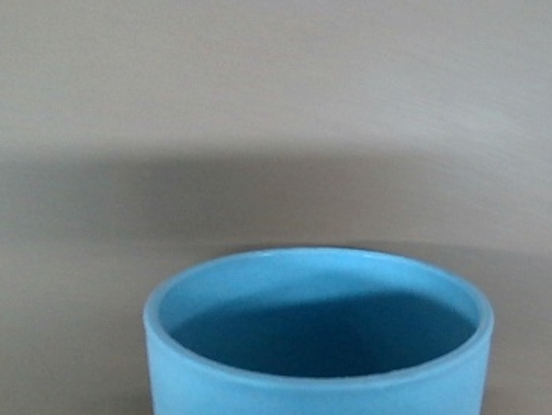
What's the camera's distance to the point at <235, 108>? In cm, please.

17.6

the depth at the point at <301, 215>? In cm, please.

17.8

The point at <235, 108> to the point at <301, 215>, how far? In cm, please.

3.7

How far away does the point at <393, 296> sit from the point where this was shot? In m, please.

0.176

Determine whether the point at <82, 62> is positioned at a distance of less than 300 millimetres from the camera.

yep

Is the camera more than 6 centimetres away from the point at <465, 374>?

yep

